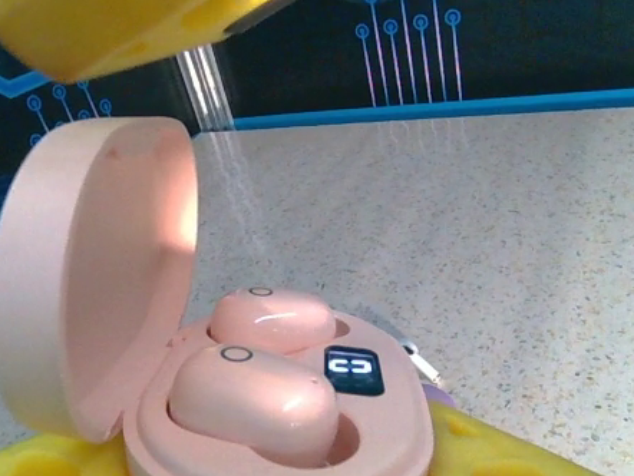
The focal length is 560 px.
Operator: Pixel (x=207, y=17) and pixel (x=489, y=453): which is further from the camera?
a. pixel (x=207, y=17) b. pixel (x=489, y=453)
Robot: a. pixel (x=207, y=17)
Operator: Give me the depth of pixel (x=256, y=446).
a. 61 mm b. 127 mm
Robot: a. 61 mm
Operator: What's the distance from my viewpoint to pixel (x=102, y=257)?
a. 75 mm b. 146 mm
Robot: a. 75 mm
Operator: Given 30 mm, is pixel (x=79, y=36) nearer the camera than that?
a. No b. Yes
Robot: a. No
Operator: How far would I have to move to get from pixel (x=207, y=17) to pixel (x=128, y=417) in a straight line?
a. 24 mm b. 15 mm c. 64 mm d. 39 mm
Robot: c. 64 mm
